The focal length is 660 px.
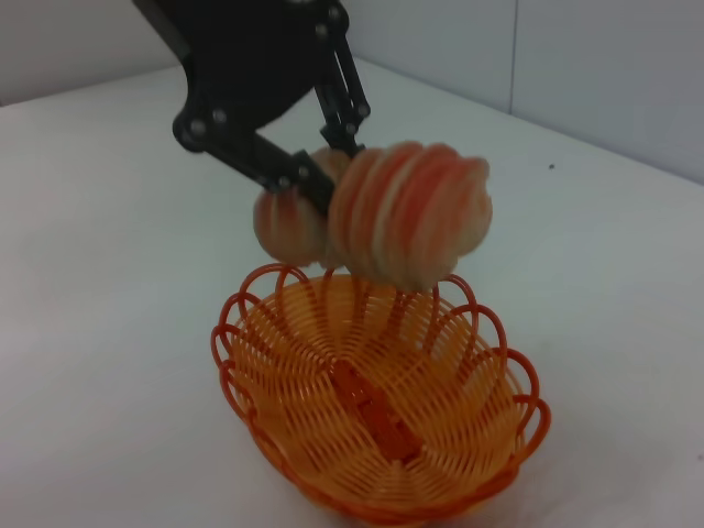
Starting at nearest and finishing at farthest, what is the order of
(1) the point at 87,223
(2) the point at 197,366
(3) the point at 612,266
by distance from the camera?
(2) the point at 197,366, (3) the point at 612,266, (1) the point at 87,223

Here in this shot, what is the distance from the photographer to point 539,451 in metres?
0.30

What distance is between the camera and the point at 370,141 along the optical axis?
62.0cm

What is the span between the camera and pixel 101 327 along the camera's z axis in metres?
0.40

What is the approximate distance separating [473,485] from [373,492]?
0.139 feet

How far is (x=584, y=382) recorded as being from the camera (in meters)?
0.33

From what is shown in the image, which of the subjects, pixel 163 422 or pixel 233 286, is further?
pixel 233 286

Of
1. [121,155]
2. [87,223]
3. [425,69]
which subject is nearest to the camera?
[87,223]

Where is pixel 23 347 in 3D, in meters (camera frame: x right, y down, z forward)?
(-0.196, 0.048, 0.393)

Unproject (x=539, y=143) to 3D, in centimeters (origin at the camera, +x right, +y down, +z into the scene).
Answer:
(15.8, -10.7, 58.6)

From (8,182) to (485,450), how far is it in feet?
1.68

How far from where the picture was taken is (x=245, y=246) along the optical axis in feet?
1.55

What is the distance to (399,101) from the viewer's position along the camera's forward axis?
707 mm

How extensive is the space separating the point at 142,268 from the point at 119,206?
0.359 feet

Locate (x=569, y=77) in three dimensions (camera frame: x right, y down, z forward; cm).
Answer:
(18.1, -16.2, 58.0)

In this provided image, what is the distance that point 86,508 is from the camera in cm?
29.0

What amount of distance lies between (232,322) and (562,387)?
0.19 m

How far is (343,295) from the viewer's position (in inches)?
13.91

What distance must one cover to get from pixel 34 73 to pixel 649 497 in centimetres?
80.2

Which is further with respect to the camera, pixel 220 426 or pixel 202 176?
pixel 202 176

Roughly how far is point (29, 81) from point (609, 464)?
0.78m

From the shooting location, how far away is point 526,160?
1.834 ft

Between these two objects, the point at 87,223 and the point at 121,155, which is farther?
the point at 121,155
